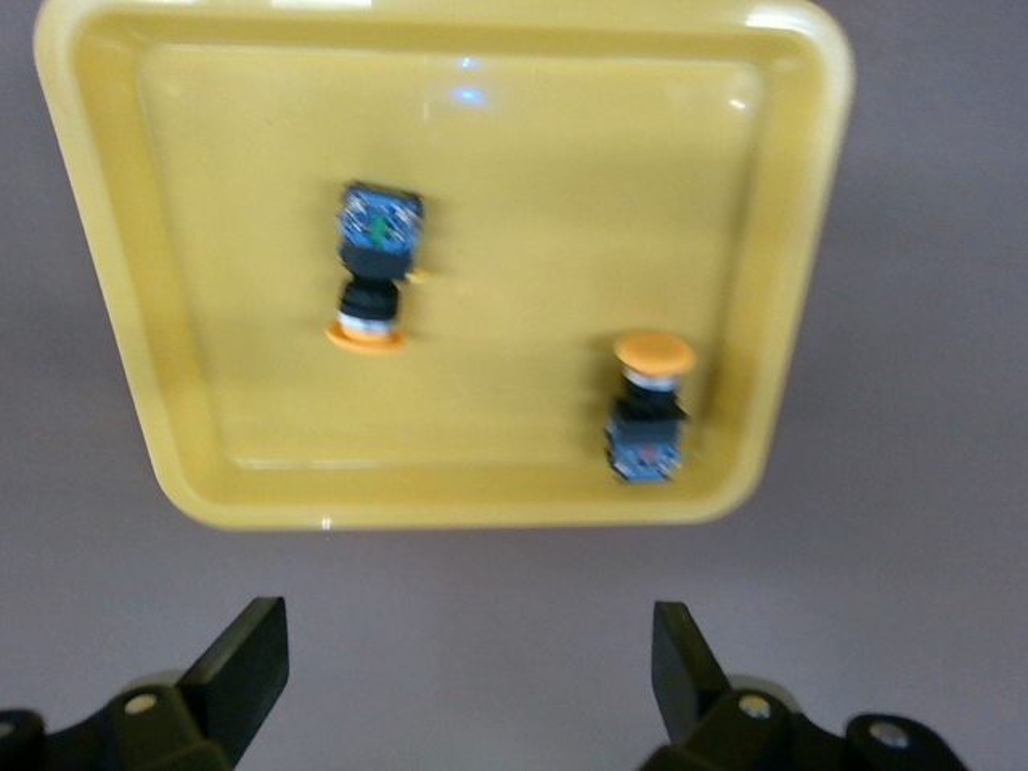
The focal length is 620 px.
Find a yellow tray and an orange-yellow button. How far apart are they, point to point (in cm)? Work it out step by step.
Yellow tray: pixel (619, 161), depth ~ 30.0 cm
Orange-yellow button: pixel (659, 354), depth ~ 32.6 cm
Difference across the image ~ 9.5 cm
Depth difference = 32.6 - 30.0 = 2.6 cm
Straight-line distance = sqrt(difference across the image**2 + depth difference**2) = sqrt(9.5**2 + 2.6**2) = 9.8 cm
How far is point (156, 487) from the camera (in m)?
0.367
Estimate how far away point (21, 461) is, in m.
0.354
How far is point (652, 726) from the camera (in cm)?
48.8
